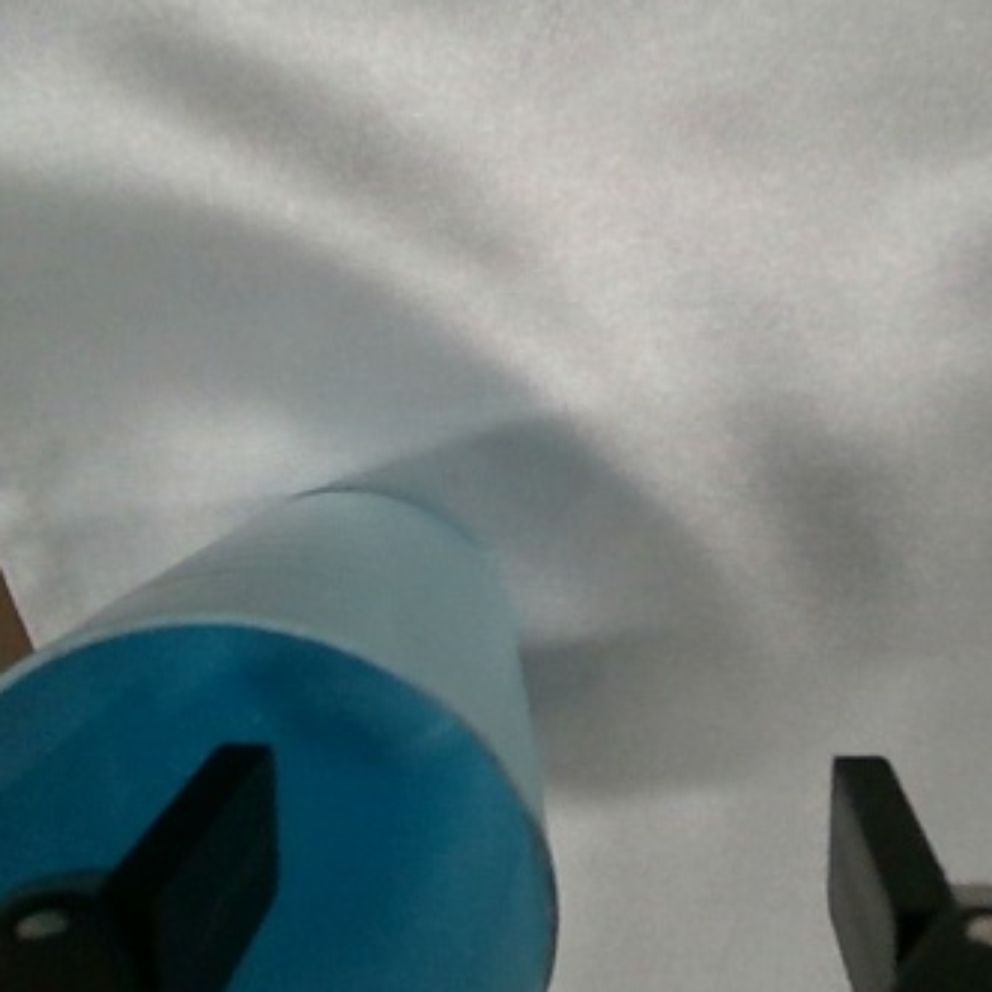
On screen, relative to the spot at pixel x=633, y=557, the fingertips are lower.
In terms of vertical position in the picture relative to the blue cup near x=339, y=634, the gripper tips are further down.
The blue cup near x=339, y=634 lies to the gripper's left.
